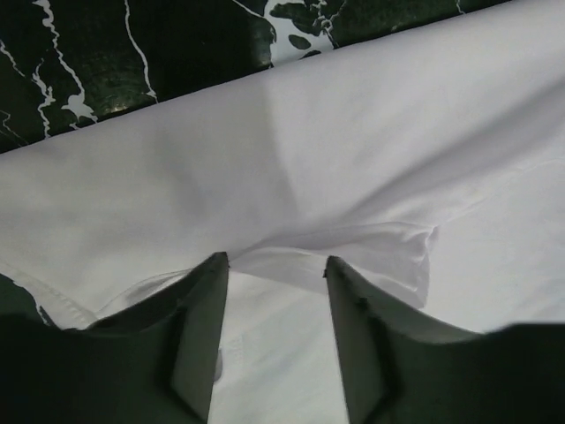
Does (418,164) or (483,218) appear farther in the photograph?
(483,218)

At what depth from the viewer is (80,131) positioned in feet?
0.464

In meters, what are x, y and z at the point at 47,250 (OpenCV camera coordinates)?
(-0.114, 0.017, 0.164)

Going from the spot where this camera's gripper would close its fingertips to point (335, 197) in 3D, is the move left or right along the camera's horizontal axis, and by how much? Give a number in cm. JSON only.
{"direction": "right", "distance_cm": 2.9}

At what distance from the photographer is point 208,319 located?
106 mm

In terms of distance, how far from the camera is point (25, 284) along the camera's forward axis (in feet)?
0.558

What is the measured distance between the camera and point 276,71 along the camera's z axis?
5.78 inches

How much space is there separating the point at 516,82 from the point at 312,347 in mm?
203

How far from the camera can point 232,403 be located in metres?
0.256

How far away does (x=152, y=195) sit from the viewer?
0.532 ft

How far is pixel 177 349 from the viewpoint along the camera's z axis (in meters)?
0.076

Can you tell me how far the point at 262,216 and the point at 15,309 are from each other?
136 millimetres

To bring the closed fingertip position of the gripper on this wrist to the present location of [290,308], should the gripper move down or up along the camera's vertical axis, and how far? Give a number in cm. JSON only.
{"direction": "down", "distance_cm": 4.1}

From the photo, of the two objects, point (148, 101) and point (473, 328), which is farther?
point (473, 328)

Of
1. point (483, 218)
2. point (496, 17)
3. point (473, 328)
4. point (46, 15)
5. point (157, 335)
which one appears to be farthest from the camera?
point (473, 328)

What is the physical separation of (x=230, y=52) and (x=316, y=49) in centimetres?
3.7

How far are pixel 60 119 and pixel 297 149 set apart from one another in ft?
0.334

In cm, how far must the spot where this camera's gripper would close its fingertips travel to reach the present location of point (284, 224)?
4.1

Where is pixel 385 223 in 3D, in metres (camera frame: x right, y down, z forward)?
(0.060, 0.005, 0.203)

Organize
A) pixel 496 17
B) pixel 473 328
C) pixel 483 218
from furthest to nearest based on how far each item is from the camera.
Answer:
pixel 473 328 → pixel 483 218 → pixel 496 17

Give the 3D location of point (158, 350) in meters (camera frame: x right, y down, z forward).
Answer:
(-0.024, 0.026, 0.065)

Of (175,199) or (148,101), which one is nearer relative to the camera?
(148,101)

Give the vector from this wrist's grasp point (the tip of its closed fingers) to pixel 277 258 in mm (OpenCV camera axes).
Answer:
(-2, 5, 48)

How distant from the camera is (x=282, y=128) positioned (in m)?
0.160

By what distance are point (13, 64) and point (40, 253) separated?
0.085 m

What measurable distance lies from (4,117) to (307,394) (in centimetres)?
26.2

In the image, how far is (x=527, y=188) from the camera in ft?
0.702
